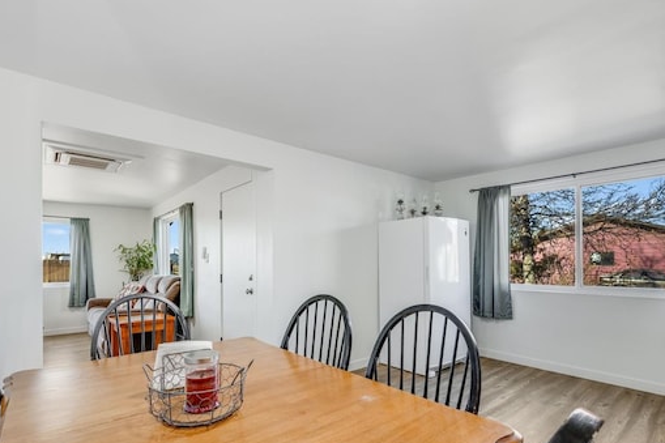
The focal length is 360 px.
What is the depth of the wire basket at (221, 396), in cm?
108.0
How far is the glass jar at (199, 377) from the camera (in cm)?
104.1
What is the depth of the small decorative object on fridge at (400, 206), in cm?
440.0
